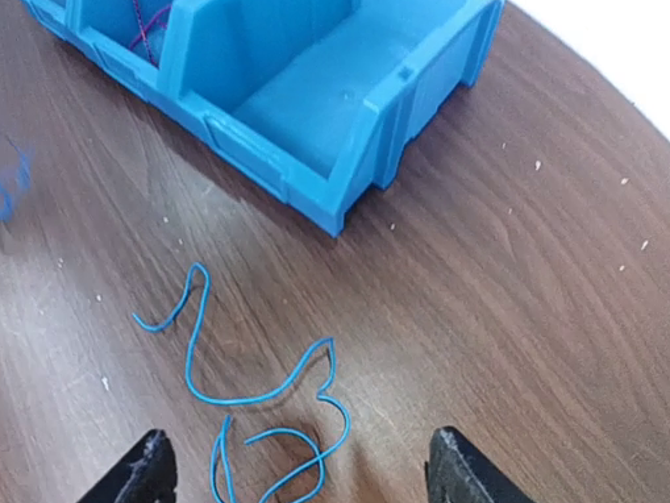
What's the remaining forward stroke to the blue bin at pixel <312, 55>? The blue bin at pixel <312, 55>: 13.5 in.
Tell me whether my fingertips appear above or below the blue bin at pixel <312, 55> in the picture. The fingertips appear below the blue bin at pixel <312, 55> in the picture.
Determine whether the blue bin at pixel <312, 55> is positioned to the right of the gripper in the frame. yes
